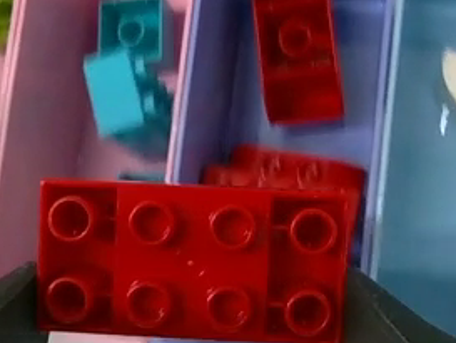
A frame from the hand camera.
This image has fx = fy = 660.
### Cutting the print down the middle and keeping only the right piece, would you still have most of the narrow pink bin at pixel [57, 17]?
no

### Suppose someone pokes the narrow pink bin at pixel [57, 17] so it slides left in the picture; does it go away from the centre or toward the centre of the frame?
away from the centre

